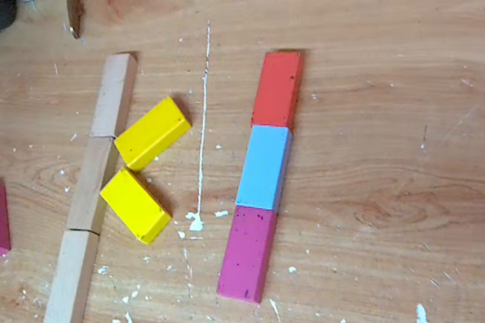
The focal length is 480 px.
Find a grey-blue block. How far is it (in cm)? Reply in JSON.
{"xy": [268, 150], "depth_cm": 35.8}
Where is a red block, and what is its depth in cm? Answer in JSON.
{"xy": [277, 92], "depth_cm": 37.2}
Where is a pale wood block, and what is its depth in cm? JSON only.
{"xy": [62, 322], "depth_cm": 36.3}
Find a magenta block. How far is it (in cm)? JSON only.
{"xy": [253, 224], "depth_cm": 34.2}
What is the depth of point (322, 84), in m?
0.38
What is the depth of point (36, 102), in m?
0.47
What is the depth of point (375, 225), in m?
0.33
